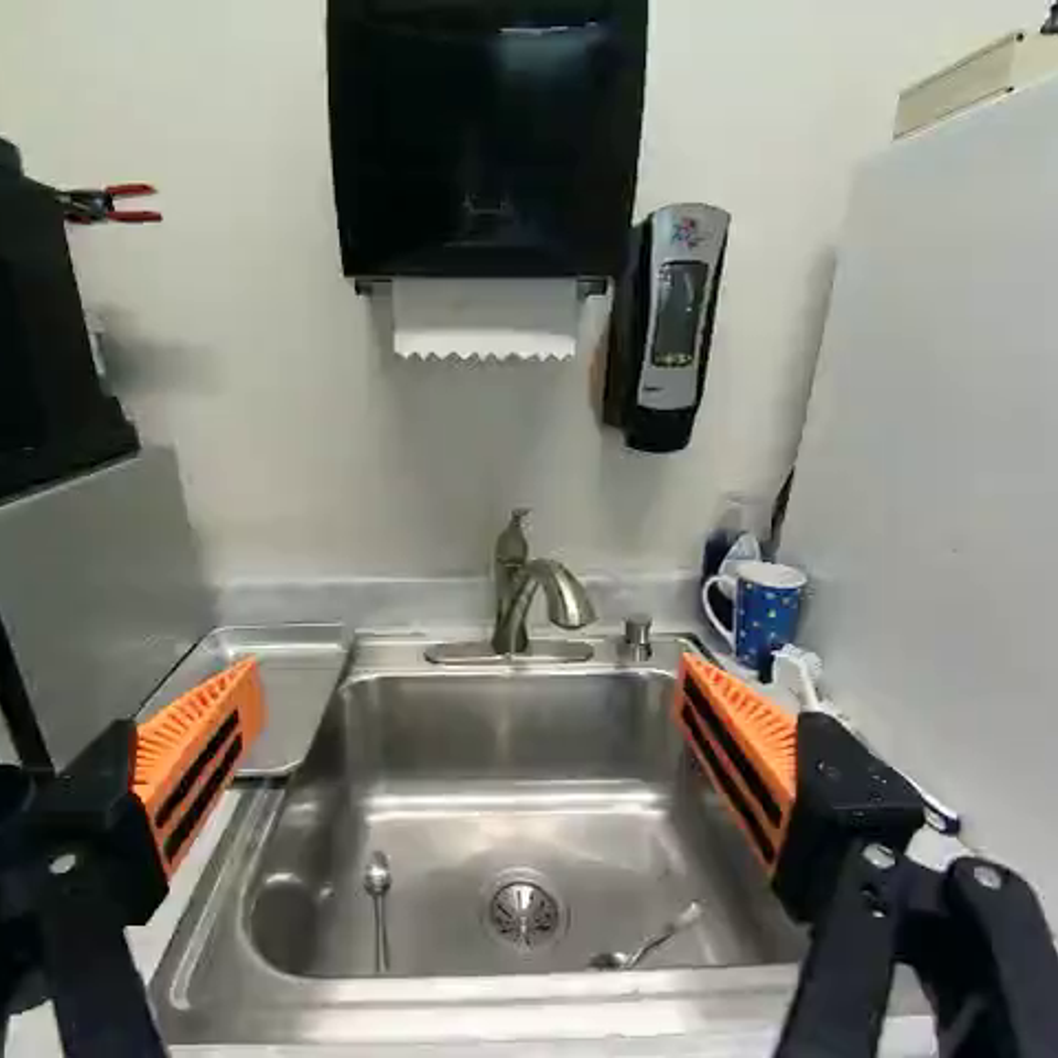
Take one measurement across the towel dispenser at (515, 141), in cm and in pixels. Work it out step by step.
Actual size: about 29.1 cm
Edge pixels: (331, 141), (640, 141)
Size in the image = 640 - 331 = 309 px
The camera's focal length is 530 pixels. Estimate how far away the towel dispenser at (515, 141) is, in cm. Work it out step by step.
Depth = focal length * actual size / size in the image = 530 * 29.1 / 309 = 49.9 cm
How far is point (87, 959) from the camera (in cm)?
8.8
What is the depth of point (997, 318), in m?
0.461
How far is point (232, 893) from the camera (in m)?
0.465
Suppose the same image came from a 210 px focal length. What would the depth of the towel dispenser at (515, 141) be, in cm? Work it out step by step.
Depth = focal length * actual size / size in the image = 210 * 29.1 / 309 = 19.8 cm
